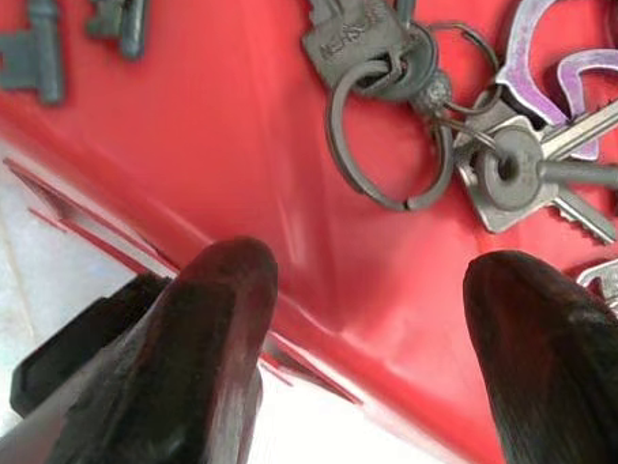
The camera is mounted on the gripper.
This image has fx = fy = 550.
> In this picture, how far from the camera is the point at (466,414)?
137 mm.
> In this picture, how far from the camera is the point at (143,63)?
116 mm.
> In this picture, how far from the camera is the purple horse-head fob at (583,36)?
147 mm.
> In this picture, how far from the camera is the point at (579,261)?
144 mm.
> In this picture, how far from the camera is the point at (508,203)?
129 mm.
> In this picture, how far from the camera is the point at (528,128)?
134 mm.
